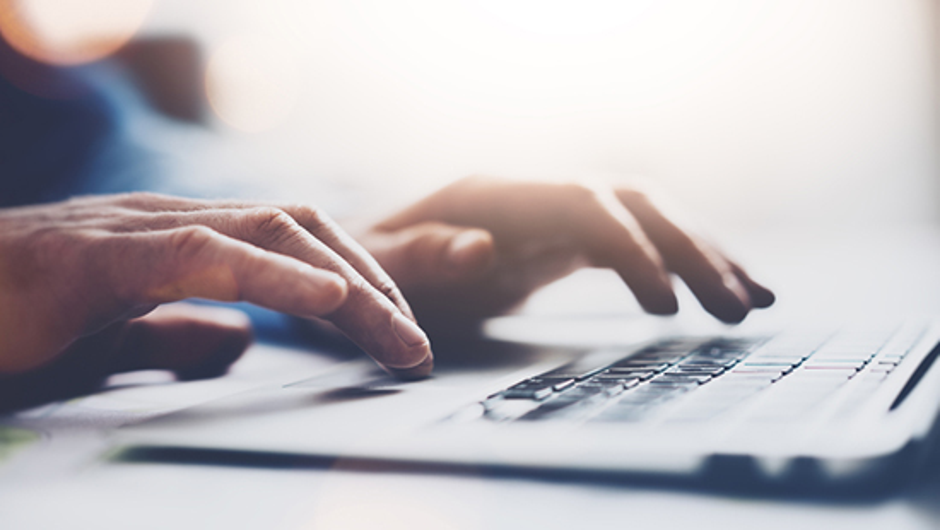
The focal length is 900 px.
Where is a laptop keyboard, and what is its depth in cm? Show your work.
Pixel: (711, 378)
Edges: (482, 406), (913, 344)
Size in pixels = √((913 - 482)² + (406 - 344)²) = 435 px
True size ≈ 19.0 cm
Depth = focal length · true size / size in pixels = 900 · 19.0 / 435 = 39.3 cm
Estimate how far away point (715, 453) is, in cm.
30.0
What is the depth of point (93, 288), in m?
0.43
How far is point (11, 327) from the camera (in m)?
0.45
